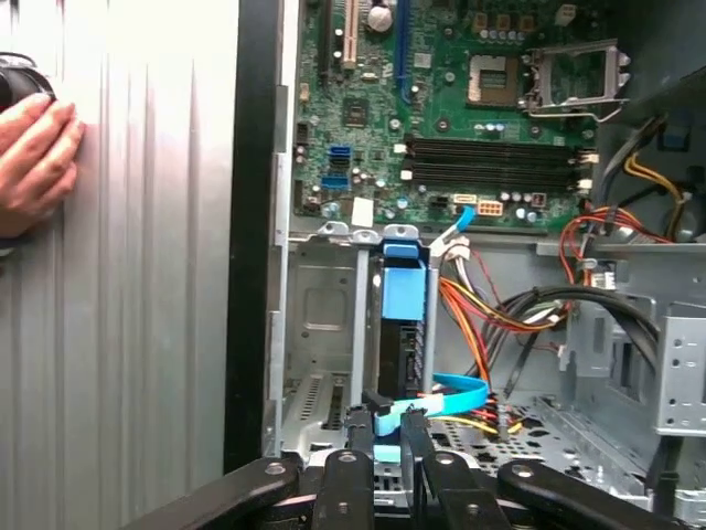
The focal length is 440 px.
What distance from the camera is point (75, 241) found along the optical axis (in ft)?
1.27

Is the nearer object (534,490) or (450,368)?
(534,490)

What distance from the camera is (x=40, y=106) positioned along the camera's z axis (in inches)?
13.29

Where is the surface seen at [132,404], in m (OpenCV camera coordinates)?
(-0.200, 0.122, 0.393)

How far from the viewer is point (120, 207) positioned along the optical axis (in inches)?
15.13

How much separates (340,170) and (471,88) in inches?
5.00

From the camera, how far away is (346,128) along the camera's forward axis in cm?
35.9

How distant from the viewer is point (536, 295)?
1.051 ft

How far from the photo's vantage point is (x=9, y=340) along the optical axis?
15.39 inches

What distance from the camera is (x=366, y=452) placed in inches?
4.91

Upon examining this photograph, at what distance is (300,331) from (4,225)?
26.0 cm

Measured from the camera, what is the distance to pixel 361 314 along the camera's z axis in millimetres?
228

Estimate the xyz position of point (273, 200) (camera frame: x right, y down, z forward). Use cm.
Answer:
(-3.8, -3.3, 20.8)

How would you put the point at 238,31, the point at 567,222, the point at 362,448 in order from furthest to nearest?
the point at 567,222 > the point at 238,31 > the point at 362,448

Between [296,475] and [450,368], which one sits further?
[450,368]

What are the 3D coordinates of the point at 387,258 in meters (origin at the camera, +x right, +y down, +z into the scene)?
(0.018, -0.006, 0.226)

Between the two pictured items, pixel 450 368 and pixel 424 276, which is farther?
pixel 450 368

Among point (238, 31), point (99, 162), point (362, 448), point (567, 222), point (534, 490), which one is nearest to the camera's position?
point (534, 490)

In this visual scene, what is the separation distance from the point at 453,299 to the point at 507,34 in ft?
0.73

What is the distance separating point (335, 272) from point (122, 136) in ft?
0.73

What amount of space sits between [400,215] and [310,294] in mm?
103

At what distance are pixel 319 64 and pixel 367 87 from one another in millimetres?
44

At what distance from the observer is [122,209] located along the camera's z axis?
38.4cm
